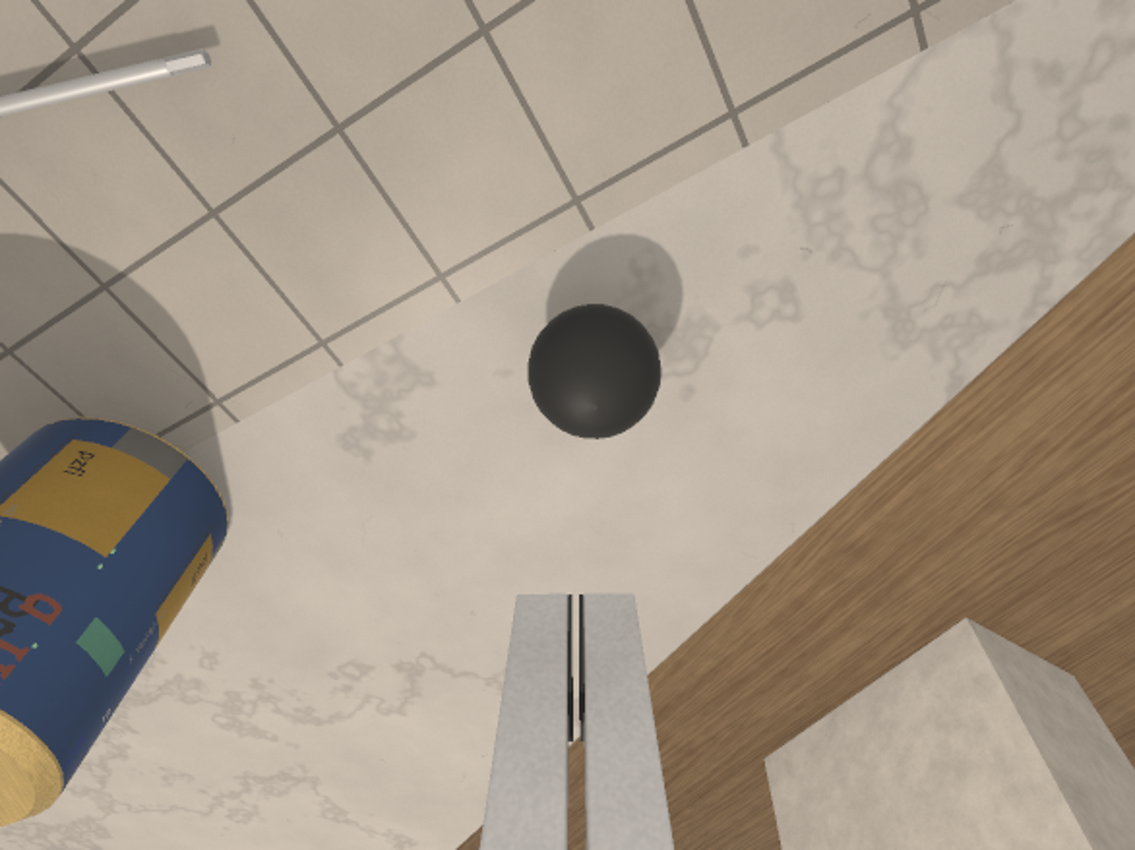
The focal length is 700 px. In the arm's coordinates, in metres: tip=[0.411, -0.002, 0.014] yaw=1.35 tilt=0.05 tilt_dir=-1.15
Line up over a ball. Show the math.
Ball: at (593, 370)
Spot straight below the gripper: (589, 322)
Offset right in the image ≈ 0.001 m
Offset up in the image ≈ -0.009 m
Image right, in the arm's axes = (cos(yaw), sin(yaw)) = (cos(1.35), sin(1.35)) = (0.219, 0.976)
Image up, in the arm's axes = (-sin(yaw), cos(yaw)) = (-0.976, 0.219)
Move = offset right · image right + offset up · image up = 0.001 · (0.219, 0.976) + (-0.009) · (-0.976, 0.219) = (0.009, -0.001) m
New position = tip + move = (0.411, -0.002) + (0.009, -0.001) = (0.420, -0.003) m
Length of the move = √(0.009² + (-0.001)²) = 0.009 m
Lined up before the move (within 0.02 m)? 0.009 < 0.02, so yes
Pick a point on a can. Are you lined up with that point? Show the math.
Can: at (35, 616)
Spot straight below the gripper: (589, 322)
Offset right in the image ≈ -0.146 m
Offset up in the image ≈ -0.061 m
Image right, in the arm's axes = (cos(yaw), sin(yaw)) = (cos(1.35), sin(1.35)) = (0.219, 0.976)
Image up, in the arm's axes = (-sin(yaw), cos(yaw)) = (-0.976, 0.219)
Move = offset right · image right + offset up · image up = -0.146 · (0.219, 0.976) + (-0.061) · (-0.976, 0.219) = (0.028, -0.156) m
New position = tip + move = (0.411, -0.002) + (0.028, -0.156) = (0.439, -0.158) m
Length of the move = √(0.028² + (-0.156)²) = 0.158 m
Lined up (within 0.02 m)? 0.158 ≥ 0.02, so no
